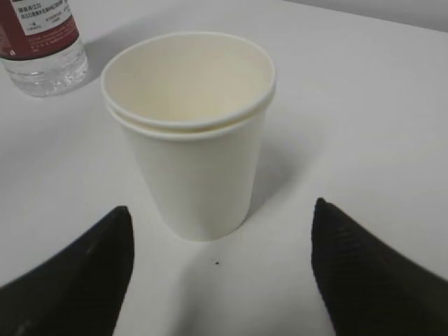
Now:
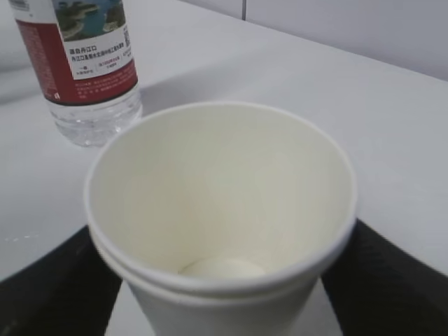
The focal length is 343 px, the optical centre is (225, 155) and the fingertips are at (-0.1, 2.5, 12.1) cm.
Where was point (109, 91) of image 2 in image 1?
[57, 43]
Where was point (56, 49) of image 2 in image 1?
[6, 9]
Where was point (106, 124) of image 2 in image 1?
[58, 74]
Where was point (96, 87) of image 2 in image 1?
[46, 41]
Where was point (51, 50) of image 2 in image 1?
[2, 11]
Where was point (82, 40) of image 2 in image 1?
[28, 0]
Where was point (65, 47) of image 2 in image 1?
[14, 7]
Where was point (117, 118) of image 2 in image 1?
[67, 68]
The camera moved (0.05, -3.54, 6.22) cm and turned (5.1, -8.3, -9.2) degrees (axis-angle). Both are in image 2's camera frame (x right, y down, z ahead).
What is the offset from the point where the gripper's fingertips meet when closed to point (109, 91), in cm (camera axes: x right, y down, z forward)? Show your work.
Match in image 1: (57, 43)
Lens distortion: small, but the point shifts too little to triangulate reliably
Depth ~ 22.7 cm
Right of the camera = (x - centre x) * depth / focal length = (109 - 225) * 22.7 / 343 = -7.7 cm
Down from the camera = (y - centre y) * depth / focal length = (91 - 155) * 22.7 / 343 = -4.2 cm
From the fingertips = (right, down, depth) - fingertips = (-7.7, -4.2, 22.7) - (-0.1, 2.5, 12.1) = (-7.6, -6.7, 10.6) cm
Between the fingers? no
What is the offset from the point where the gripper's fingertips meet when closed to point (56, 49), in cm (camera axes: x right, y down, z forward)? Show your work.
Match in image 1: (6, 9)
Lens distortion: small
Without the rotation = (6, 9) rotated by (-5.1, 8.3, 9.2) degrees = (97, 27)
Shift in x = 97 - 56 = 41 px
Pixels from centre = 97 - 225 = -128 px
Depth = (focal length * move right - pixels from centre * move ahead) / shift = (343 * 0.05 - (-128) * 6.22) / 41 = (17.15 - (-796.16)) / 41 = 813.31 / 41 = 19.8 cm
Right of the camera = (x - centre x) * depth / focal length = (56 - 225) * 19.8 / 343 = -9.8 cm
Down from the camera = (y - centre y) * depth / focal length = (49 - 155) * 19.8 / 343 = -6.1 cm
From the fingertips = (right, down, depth) - fingertips = (-9.8, -6.1, 19.8) - (-0.1, 2.5, 12.1) = (-9.7, -8.6, 7.7) cm
Between the fingers? no
